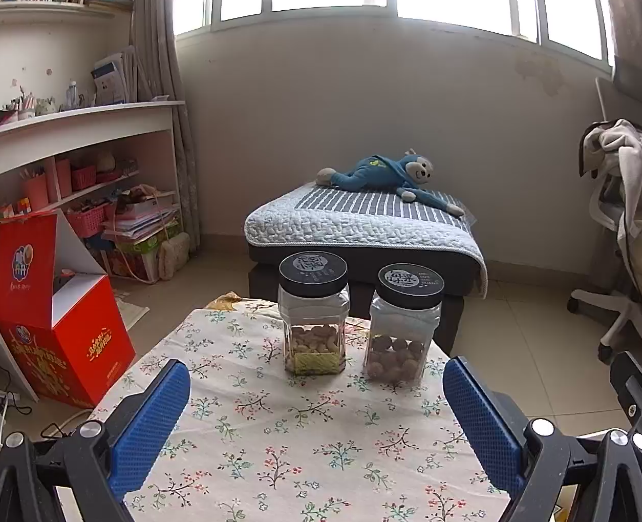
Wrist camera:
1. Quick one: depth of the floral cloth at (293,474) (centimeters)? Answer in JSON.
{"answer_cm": 30.3}
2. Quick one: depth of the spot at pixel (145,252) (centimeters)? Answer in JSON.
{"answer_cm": 113.9}
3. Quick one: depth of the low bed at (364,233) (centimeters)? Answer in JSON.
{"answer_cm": 68.9}
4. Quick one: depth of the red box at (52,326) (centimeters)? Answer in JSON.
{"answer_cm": 48.2}
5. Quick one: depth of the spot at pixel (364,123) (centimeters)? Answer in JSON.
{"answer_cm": 113.1}
